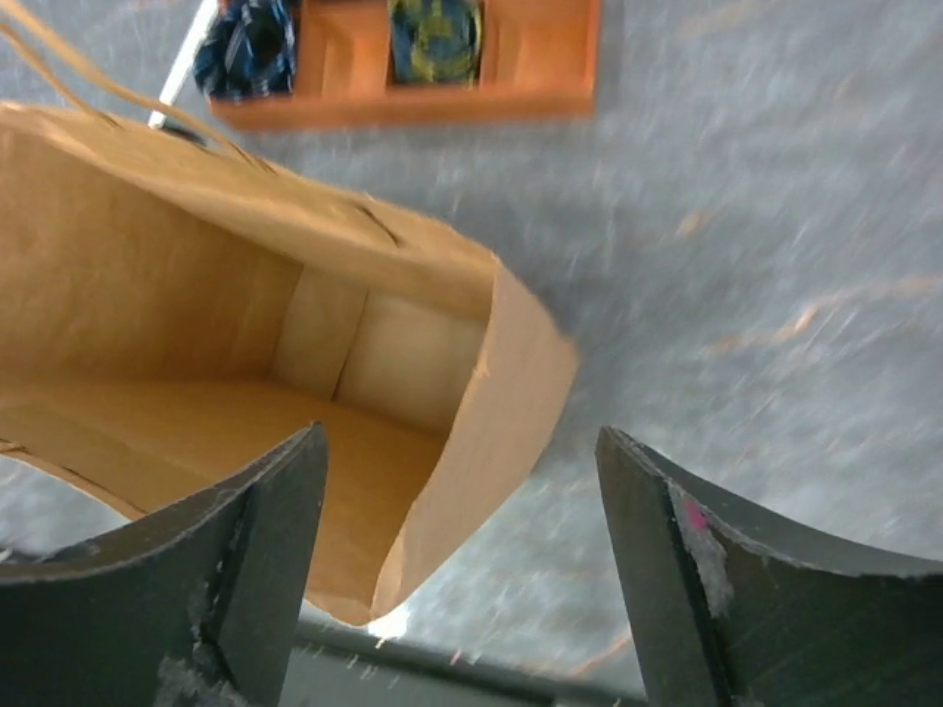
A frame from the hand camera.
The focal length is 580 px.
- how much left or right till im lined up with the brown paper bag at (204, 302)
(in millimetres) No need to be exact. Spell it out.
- Left one hundred ninety-one millimetres.
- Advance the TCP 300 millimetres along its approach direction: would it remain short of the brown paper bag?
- No.
